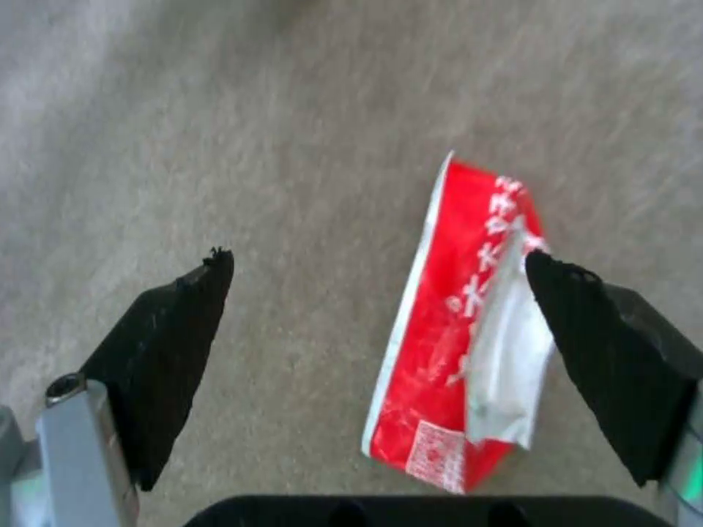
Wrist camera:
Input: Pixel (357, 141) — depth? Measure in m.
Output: 0.294 m
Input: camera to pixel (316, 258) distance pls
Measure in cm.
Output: 27.8 cm
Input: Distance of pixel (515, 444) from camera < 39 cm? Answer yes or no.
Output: yes
